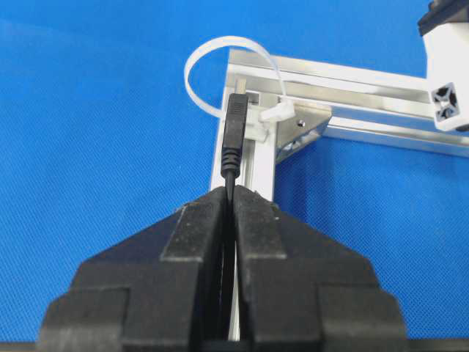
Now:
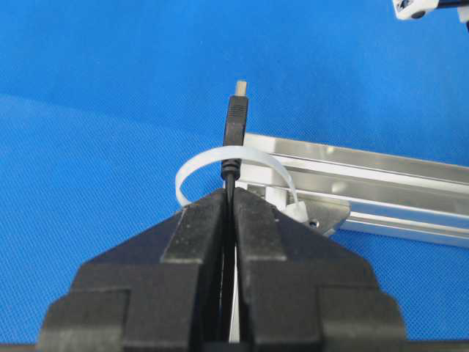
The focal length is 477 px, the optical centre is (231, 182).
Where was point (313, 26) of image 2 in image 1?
out of view
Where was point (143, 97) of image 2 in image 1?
[151, 26]
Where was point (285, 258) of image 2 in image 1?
on the gripper
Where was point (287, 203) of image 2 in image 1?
[278, 102]
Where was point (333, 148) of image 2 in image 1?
[318, 62]
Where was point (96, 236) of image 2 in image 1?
[112, 139]
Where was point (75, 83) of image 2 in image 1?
[90, 13]
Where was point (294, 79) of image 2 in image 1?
[287, 13]
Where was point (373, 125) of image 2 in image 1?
[357, 53]
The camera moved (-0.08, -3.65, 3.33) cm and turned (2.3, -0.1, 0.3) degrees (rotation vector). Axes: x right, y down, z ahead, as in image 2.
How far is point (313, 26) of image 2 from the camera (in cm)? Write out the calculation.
Same point in image 1: out of view, so can't triangulate
Depth by eye ≈ 30.6 cm
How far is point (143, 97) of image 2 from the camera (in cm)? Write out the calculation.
Same point in image 1: (151, 26)
Lens distortion: small
With the camera's turn undone = (151, 26) rotated by (-2.3, 0.1, -0.3) degrees = (152, 47)
Shift in y = 47 − 97 = -50 px
Pixels from centre = 47 − 182 = -135 px
Depth = (focal length × move down − pixels from centre × move ahead) ÷ shift = (477 × (-3.65) − (-135) × 3.33) ÷ (-50) = (-1741.05 − (-449.55)) ÷ (-50) = -1291.5 ÷ (-50) = 25.8 cm
